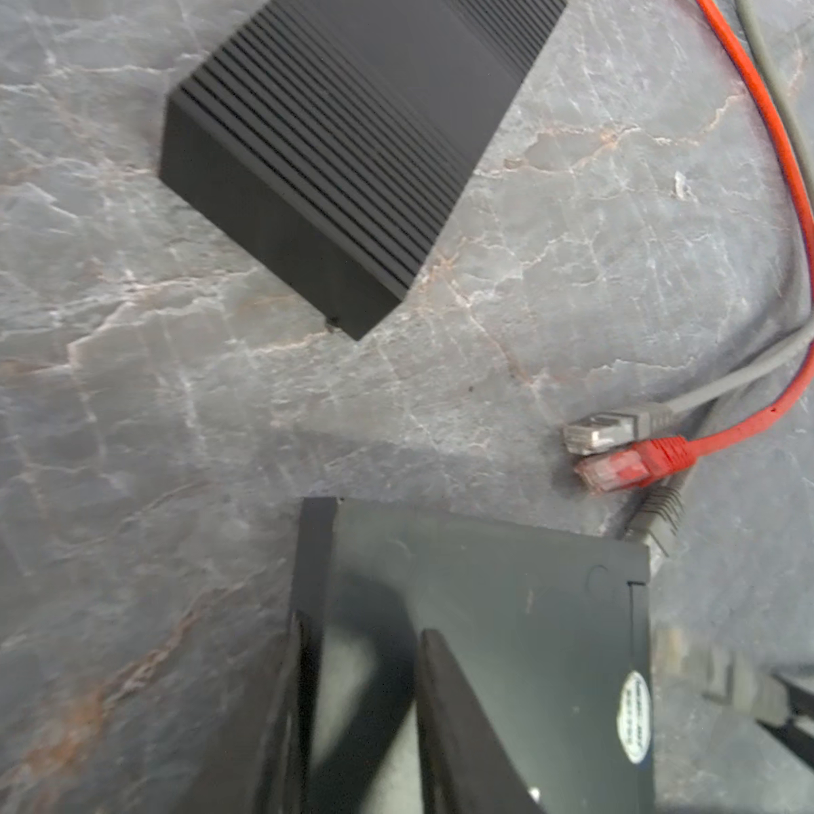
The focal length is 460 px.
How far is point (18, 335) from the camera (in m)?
0.101
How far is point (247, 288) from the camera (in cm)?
12.5
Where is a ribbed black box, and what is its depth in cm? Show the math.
Pixel: (330, 125)
Opposite edges: (227, 40), (470, 174)
Size in pixels = sqrt((470 - 227)^2 + (174 - 40)^2) = 277 px
Physical size: about 6.8 cm
Depth = focal length * physical size / size in pixels = 460 * 6.8 / 277 = 11.3 cm
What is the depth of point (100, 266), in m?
0.110
